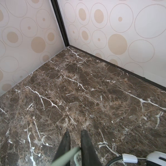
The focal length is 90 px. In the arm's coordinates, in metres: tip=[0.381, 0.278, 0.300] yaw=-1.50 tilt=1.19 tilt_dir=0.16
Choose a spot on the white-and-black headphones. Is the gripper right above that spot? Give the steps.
White-and-black headphones: at (158, 158)
Going straight down, the gripper lands at: (93, 157)
Offset right in the picture ≈ 0.158 m
Offset up in the picture ≈ -0.009 m
Picture right, in the arm's axes = (cos(yaw), sin(yaw)) = (cos(-1.50), sin(-1.50)) = (0.071, -0.997)
Picture up, in the arm's axes = (-sin(yaw), cos(yaw)) = (0.997, 0.071)
Move = offset right × picture right + offset up × picture up = 0.158 × (0.071, -0.997) + (-0.009) × (0.997, 0.071) = (0.002, -0.158) m
New position = tip + move = (0.381, 0.278) + (0.002, -0.158) = (0.383, 0.120) m
Distance to move = √(0.002² + (-0.158)²) = 0.158 m
Lined up (within 0.02 m)? 0.158 ≥ 0.02, so no
